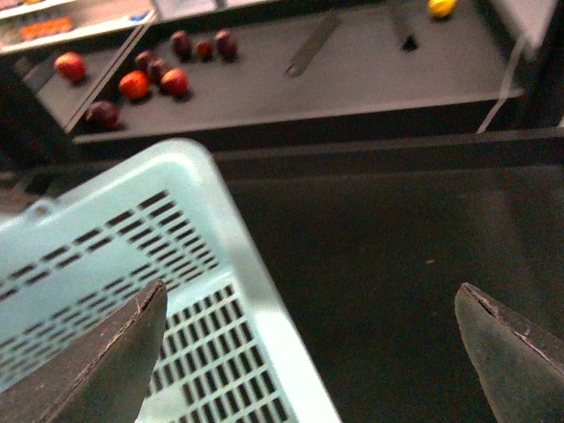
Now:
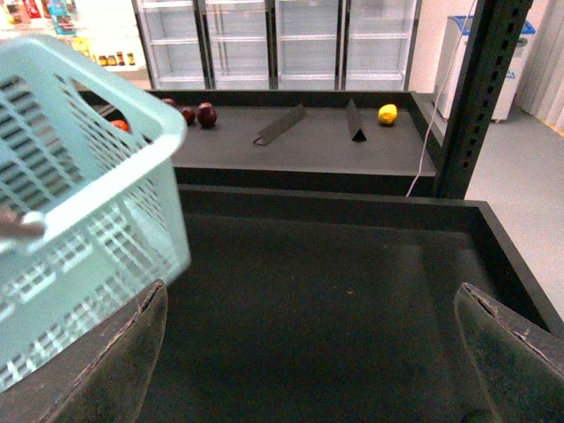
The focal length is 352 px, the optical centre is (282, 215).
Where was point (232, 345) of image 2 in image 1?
[316, 338]
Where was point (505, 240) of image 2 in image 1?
out of view
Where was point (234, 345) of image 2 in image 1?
[318, 339]
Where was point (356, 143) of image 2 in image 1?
[405, 53]
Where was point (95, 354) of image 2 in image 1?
on the gripper
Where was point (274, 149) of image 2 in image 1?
[311, 79]
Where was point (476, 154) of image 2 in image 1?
out of view
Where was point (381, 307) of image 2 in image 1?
[469, 277]
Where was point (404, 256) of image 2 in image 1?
[488, 207]
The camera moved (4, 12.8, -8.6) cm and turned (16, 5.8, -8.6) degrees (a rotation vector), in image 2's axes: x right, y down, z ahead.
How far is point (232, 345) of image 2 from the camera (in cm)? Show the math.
Same point in image 1: (316, 338)
Lens distortion: small
With the camera's turn undone = (316, 338) rotated by (-16, -5.8, 8.6) degrees = (253, 465)
Shift in y = 465 - 345 = 120 px
Pixels from centre = 465 - 215 = 250 px
Depth = (focal length * move down - pixels from centre * move ahead) / shift = (352 * 12.8 - 250 * (-8.6)) / 120 = (4505.6 - (-2150)) / 120 = 6655.6 / 120 = 55.5 cm
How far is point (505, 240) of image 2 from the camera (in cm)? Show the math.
Same point in image 1: out of view, so can't triangulate
Depth by eye ≈ 64.3 cm
